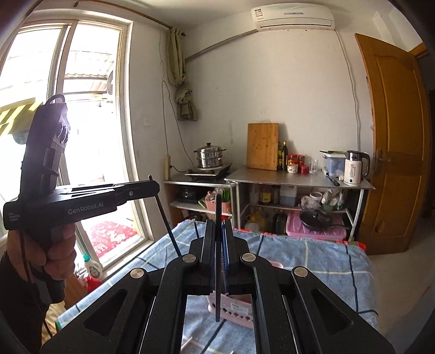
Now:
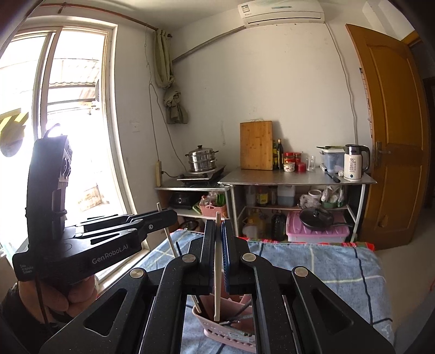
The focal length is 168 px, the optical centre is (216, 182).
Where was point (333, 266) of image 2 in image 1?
[325, 259]
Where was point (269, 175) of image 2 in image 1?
[273, 175]
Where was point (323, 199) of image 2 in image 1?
[323, 201]
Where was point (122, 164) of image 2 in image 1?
[133, 156]
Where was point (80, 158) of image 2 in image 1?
[91, 148]
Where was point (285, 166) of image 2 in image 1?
[289, 167]
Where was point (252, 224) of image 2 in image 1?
[254, 221]
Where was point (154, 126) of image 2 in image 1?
[165, 122]
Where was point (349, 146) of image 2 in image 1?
[350, 152]
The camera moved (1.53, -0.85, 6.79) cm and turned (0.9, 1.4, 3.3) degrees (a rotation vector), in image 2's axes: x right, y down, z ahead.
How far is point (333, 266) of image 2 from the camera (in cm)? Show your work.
In image 1: (325, 259)
Lens distortion: too large to triangulate
Depth by eye ≈ 34.2 cm
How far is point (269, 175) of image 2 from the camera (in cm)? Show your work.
In image 1: (273, 175)
Lens distortion: small
With the camera's turn undone = (273, 175) rotated by (-0.9, -1.4, -3.3) degrees = (268, 175)
Parallax in x = 268 - 269 = -1 px, too small to triangulate
Depth by eye ≈ 126.9 cm
